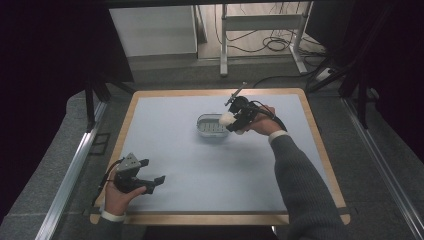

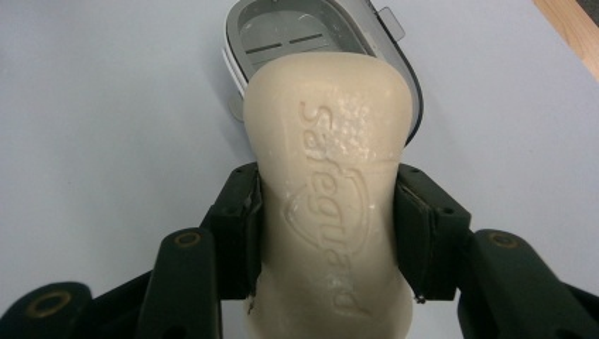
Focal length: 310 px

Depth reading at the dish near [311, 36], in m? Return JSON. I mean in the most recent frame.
{"value_m": 0.199}
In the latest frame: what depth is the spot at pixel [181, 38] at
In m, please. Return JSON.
{"value_m": 0.225}
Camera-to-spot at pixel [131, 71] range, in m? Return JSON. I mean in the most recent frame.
{"value_m": 0.218}
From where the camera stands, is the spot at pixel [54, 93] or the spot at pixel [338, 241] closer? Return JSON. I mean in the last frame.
{"value": "spot at pixel [338, 241]"}
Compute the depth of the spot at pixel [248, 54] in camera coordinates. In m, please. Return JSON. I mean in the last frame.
{"value_m": 0.180}
